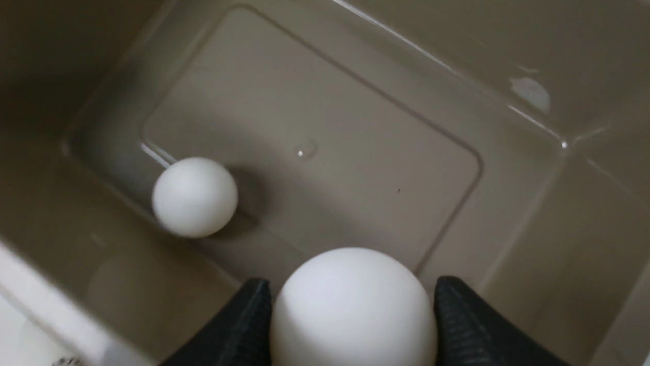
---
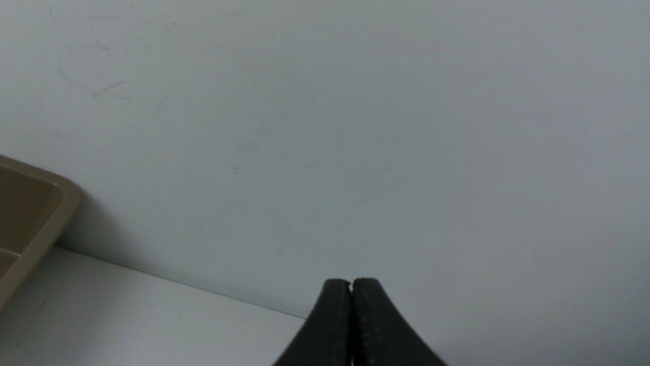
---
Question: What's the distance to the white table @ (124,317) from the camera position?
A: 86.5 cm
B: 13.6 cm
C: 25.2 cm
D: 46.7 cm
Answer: D

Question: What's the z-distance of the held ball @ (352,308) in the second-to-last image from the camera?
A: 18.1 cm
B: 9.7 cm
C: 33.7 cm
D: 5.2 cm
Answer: B

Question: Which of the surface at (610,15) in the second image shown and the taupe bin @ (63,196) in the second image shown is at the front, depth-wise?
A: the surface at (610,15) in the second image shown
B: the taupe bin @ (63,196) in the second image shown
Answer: A

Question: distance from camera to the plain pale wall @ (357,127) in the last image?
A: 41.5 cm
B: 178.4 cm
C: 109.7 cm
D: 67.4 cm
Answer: A

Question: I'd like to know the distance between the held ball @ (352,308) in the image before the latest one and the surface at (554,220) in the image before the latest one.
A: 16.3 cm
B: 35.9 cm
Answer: A

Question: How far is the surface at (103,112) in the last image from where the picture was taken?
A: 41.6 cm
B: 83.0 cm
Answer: A

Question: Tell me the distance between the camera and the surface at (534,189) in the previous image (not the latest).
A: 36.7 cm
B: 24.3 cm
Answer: B

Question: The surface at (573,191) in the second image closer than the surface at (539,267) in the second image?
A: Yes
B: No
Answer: A

